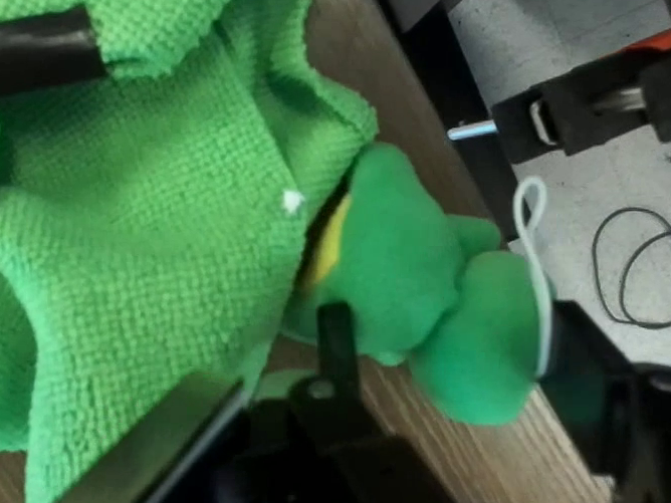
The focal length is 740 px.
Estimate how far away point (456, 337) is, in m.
0.174
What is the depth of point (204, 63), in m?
0.180
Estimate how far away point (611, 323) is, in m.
0.954
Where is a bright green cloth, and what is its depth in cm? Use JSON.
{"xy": [47, 236], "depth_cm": 16.6}
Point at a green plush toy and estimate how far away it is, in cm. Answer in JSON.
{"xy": [414, 263], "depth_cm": 17.3}
